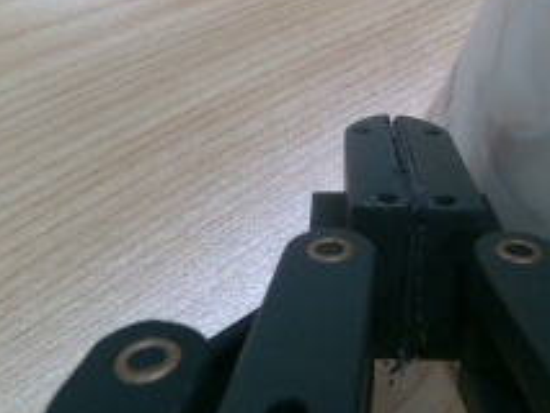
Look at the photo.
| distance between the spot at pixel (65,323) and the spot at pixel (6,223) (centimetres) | 2.6 |
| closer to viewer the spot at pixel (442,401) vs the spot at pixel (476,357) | spot at pixel (476,357) |
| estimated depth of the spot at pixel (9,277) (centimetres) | 12.0 |
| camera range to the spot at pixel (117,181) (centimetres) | 12.9 |
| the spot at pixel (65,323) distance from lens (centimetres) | 11.7 |
